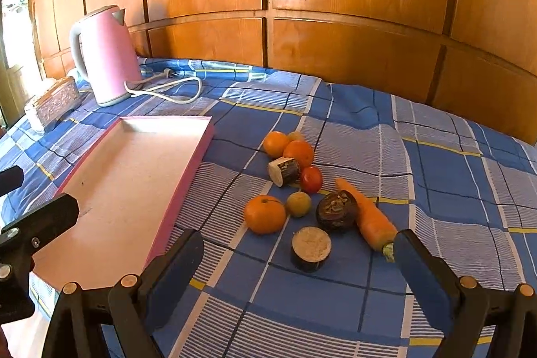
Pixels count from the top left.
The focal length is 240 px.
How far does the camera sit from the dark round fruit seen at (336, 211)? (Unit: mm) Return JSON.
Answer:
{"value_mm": 231}
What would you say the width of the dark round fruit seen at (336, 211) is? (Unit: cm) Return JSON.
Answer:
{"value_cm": 4.3}
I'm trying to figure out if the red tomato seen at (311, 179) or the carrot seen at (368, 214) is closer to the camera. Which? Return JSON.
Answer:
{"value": "carrot"}
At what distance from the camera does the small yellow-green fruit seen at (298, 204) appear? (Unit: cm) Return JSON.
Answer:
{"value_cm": 24.6}
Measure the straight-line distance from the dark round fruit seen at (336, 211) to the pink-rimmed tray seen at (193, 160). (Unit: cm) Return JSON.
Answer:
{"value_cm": 17.9}
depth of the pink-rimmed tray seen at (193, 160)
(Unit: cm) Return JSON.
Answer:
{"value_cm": 27.7}
